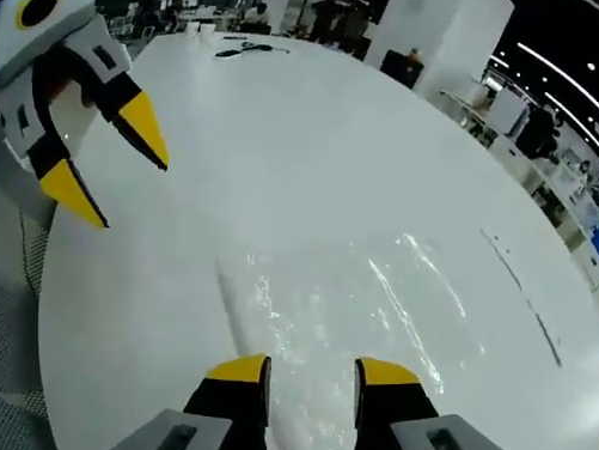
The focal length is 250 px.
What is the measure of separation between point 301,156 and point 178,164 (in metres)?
0.160

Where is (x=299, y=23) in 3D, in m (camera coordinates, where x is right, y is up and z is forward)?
(-0.059, 4.668, 4.454)

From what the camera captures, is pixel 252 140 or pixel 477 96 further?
pixel 477 96

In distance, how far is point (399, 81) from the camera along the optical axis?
208.6 cm

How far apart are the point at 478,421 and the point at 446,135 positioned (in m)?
0.761

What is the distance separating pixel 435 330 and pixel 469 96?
2582 millimetres

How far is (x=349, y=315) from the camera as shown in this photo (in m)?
0.195

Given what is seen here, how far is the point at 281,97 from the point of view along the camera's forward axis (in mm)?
471

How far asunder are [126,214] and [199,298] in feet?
0.382

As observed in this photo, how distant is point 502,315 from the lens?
0.233 metres

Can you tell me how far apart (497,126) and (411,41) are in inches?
49.25

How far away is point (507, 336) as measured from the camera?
8.31 inches

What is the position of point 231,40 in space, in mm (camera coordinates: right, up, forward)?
(-327, 870, 920)

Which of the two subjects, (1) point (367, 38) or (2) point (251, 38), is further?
(1) point (367, 38)

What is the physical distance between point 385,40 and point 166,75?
9.252 feet

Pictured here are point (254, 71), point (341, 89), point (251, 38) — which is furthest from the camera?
point (251, 38)

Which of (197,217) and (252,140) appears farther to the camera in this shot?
(252,140)

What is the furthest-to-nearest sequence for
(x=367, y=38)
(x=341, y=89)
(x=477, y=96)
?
(x=367, y=38) → (x=477, y=96) → (x=341, y=89)

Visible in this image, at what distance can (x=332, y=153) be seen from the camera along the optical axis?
1.177 feet

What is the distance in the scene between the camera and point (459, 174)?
473 millimetres

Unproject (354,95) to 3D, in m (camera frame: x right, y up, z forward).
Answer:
(0.149, 0.363, 0.625)

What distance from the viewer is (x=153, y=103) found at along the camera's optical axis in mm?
356

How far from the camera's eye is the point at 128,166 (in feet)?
0.799
